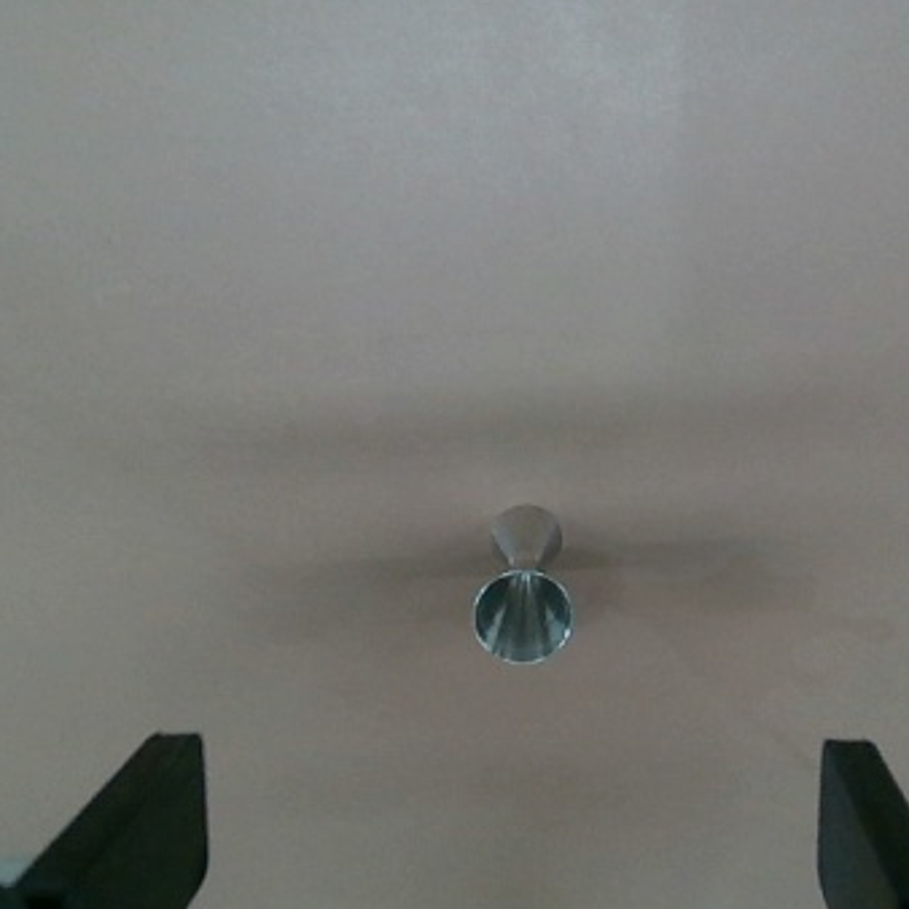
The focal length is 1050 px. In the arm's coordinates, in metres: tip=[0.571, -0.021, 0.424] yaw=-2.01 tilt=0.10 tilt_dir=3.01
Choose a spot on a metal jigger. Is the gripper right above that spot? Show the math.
Metal jigger: at (525, 622)
Where the gripper would land: (542, 334)
Offset right in the picture ≈ -0.011 m
Offset up in the picture ≈ -0.127 m
Picture right, in the arm's axes = (cos(yaw), sin(yaw)) = (cos(-2.01), sin(-2.01)) = (-0.425, -0.905)
Picture up, in the arm's axes = (-sin(yaw), cos(yaw)) = (0.905, -0.425)
Move = offset right × picture right + offset up × picture up = -0.011 × (-0.425, -0.905) + (-0.127) × (0.905, -0.425) = (-0.110, 0.064) m
Goal = tip + move = (0.571, -0.021) + (-0.110, 0.064) = (0.461, 0.043) m
Length of the move = √((-0.110)² + 0.064²) = 0.127 m
Lined up (within 0.02 m)? 0.127 ≥ 0.02, so no
